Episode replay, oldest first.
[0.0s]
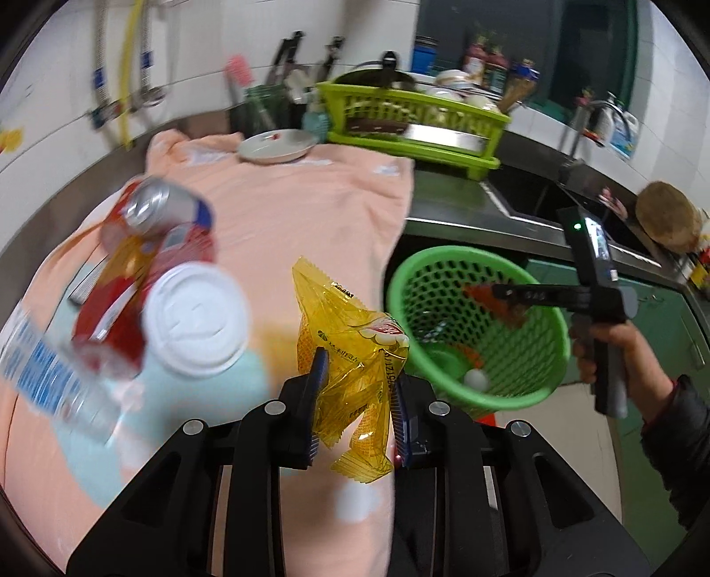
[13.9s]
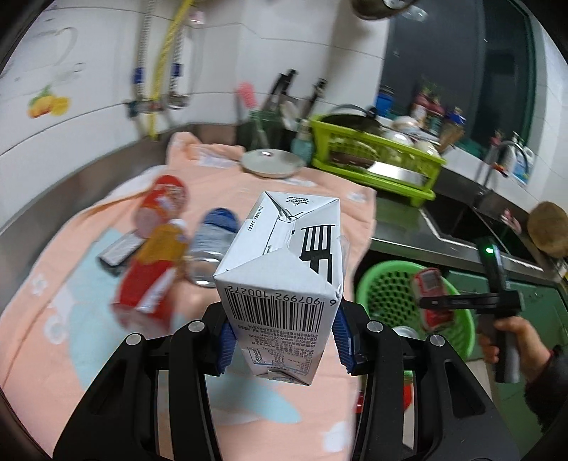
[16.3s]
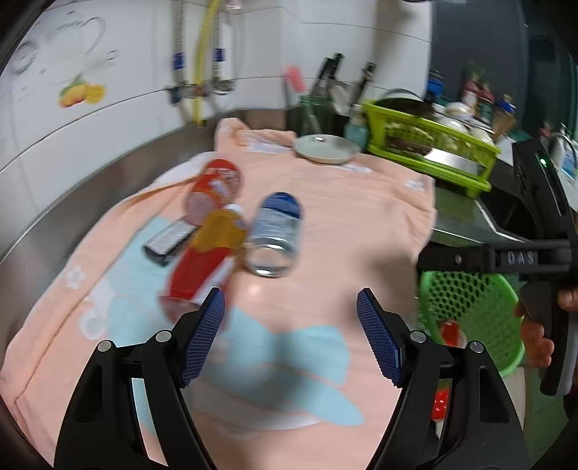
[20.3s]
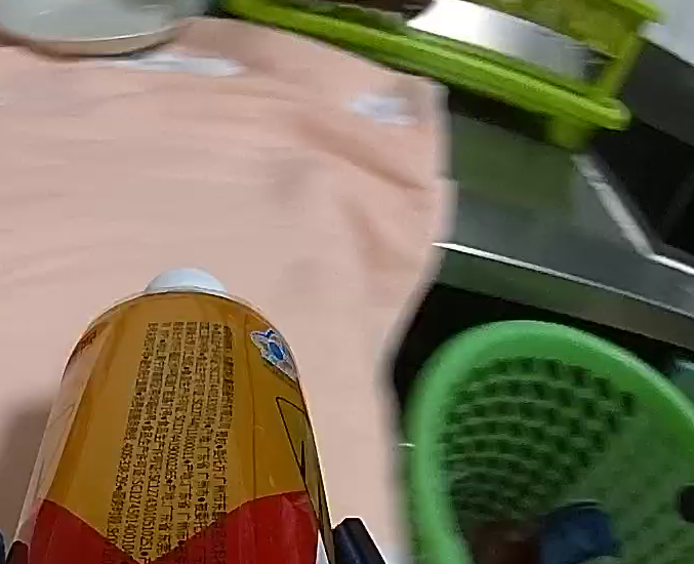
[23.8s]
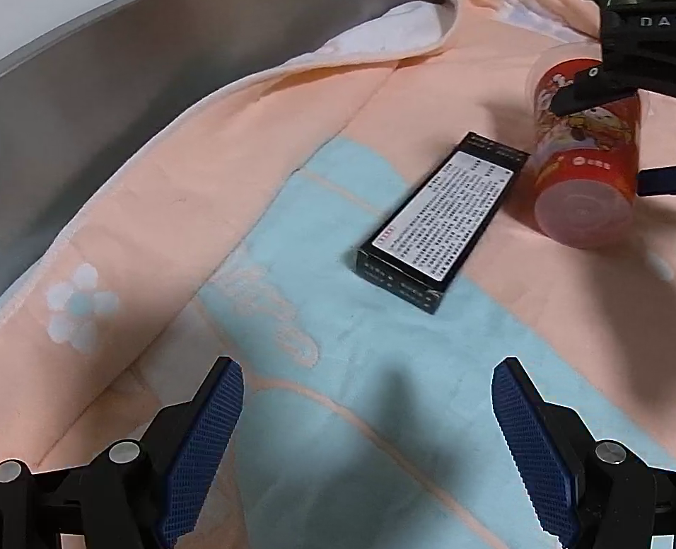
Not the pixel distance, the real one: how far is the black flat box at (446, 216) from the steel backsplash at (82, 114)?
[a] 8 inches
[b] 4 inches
[a] 8 inches
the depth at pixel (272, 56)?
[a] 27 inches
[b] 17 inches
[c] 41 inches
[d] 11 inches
[d] 11 inches
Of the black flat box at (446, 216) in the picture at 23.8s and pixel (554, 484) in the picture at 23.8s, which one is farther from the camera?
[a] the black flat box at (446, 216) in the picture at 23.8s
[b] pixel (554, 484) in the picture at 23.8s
[a] the black flat box at (446, 216) in the picture at 23.8s
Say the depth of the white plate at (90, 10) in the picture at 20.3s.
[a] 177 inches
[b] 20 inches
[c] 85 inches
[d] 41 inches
[b] 20 inches
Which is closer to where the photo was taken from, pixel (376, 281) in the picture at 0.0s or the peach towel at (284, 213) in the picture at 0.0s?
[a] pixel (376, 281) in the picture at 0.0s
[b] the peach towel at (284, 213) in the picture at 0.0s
[a] pixel (376, 281) in the picture at 0.0s
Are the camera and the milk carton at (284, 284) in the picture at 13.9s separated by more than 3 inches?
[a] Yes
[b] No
[b] No
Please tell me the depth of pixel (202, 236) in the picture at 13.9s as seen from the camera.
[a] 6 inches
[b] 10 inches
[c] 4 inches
[b] 10 inches
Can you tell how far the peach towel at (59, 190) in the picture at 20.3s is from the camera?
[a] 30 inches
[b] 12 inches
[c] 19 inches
[b] 12 inches
